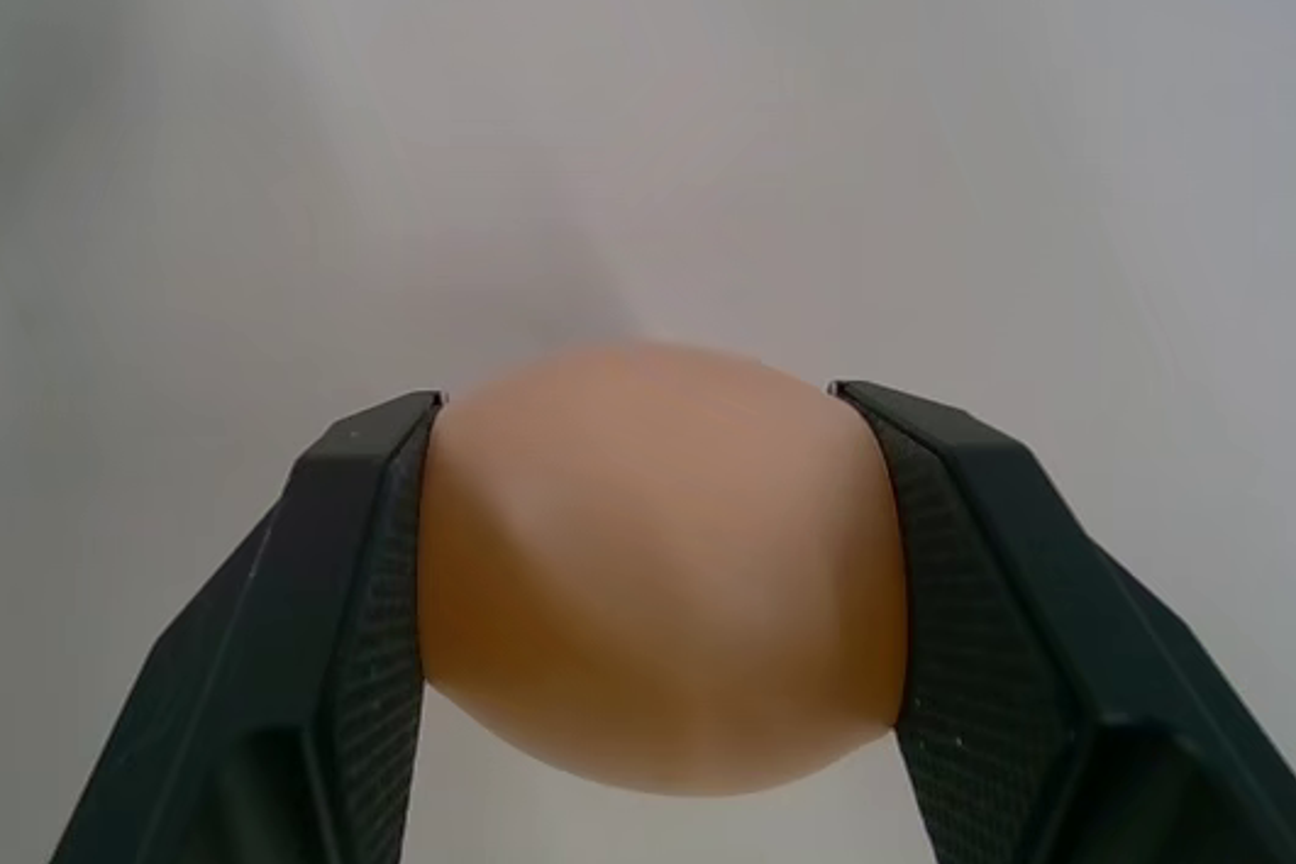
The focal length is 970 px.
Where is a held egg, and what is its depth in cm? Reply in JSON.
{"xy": [660, 565], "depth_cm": 7.6}
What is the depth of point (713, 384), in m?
0.09
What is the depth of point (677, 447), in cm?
8.1
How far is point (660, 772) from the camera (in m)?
0.08
